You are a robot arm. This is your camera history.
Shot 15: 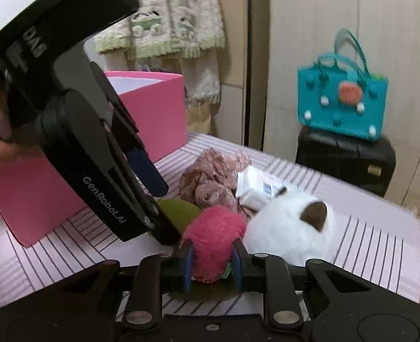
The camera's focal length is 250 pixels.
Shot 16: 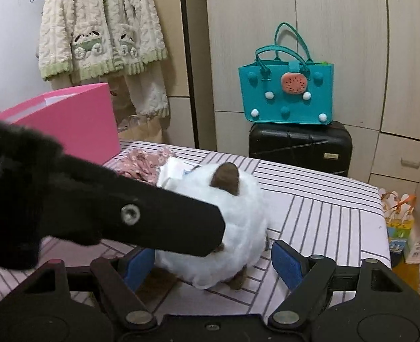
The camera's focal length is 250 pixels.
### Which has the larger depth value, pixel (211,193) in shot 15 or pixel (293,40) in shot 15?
pixel (293,40) in shot 15

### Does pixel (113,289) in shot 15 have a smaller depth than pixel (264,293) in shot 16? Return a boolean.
true

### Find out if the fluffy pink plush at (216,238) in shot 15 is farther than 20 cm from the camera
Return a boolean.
false

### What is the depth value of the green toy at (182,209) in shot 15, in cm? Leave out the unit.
21.4

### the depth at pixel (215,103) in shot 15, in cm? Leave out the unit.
133.8

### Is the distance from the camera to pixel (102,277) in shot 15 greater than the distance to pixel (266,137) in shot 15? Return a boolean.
false

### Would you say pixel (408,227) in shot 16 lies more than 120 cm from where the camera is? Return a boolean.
false

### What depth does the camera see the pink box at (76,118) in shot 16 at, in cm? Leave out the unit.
28.1

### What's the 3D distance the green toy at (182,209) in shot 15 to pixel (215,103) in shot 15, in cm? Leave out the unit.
119.5

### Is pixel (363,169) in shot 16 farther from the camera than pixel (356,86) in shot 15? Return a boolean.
true

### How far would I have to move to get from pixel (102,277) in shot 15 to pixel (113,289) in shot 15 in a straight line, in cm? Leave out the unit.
0.6

